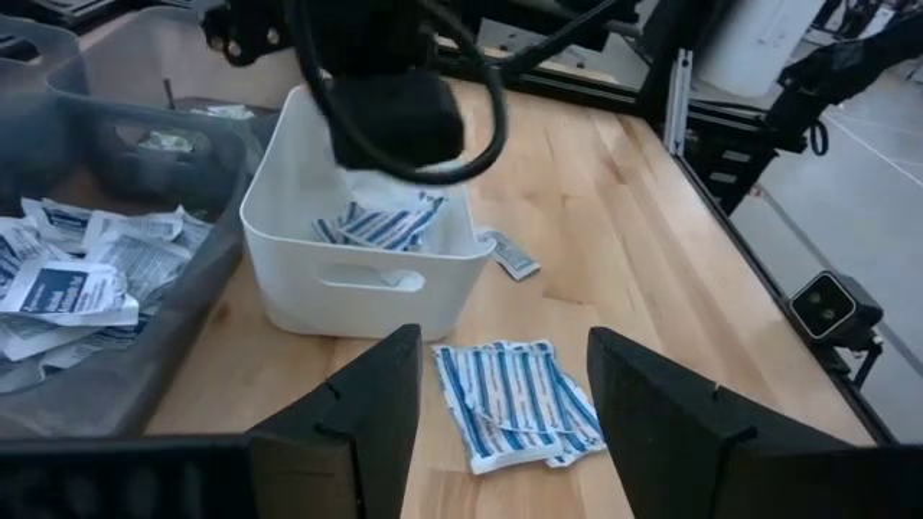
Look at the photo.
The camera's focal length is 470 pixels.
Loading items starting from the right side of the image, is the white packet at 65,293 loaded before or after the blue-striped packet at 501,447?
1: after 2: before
1
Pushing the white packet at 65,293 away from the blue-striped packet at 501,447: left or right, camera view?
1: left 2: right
1
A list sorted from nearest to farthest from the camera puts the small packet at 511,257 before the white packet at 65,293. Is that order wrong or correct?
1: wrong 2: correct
1
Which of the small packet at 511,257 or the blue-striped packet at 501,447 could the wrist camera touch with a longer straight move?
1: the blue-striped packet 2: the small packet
2
